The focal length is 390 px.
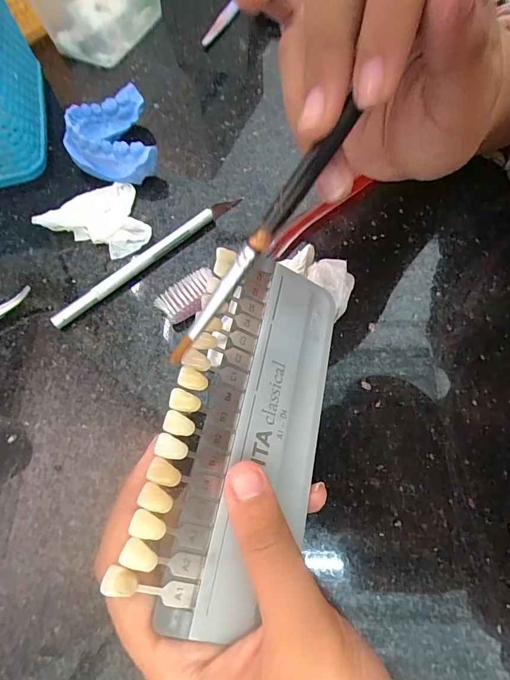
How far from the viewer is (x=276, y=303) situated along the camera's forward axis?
18.1 centimetres

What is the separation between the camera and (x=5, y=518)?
7.50 inches

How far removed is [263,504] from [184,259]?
0.16m

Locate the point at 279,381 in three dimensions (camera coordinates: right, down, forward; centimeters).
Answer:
(1.0, 1.8, 16.8)

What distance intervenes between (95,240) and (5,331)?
0.08 m

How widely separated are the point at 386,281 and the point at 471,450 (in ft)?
0.33

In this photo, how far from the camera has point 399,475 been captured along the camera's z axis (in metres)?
0.19

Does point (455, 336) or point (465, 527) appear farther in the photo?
point (455, 336)

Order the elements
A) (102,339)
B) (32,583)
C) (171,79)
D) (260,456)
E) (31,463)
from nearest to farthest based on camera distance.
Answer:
(260,456) → (32,583) → (31,463) → (102,339) → (171,79)

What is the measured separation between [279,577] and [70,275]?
0.21 m

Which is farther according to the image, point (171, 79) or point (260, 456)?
point (171, 79)

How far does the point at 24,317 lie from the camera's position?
0.23 metres

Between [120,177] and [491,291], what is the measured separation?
0.24 m

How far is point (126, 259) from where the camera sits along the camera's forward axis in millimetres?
246

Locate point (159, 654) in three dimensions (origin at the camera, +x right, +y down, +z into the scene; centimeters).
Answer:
(-2.9, 9.5, 11.8)

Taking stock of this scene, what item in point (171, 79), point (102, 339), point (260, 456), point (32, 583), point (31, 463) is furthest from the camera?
point (171, 79)

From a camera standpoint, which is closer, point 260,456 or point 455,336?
point 260,456

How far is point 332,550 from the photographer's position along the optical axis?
181 millimetres

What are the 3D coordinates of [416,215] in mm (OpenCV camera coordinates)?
(103, -80, 251)

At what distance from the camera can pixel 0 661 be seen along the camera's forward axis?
0.553 feet

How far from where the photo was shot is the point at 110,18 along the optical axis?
0.32m

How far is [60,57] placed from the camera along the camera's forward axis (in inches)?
12.61

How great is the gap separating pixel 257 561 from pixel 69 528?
11.1 centimetres
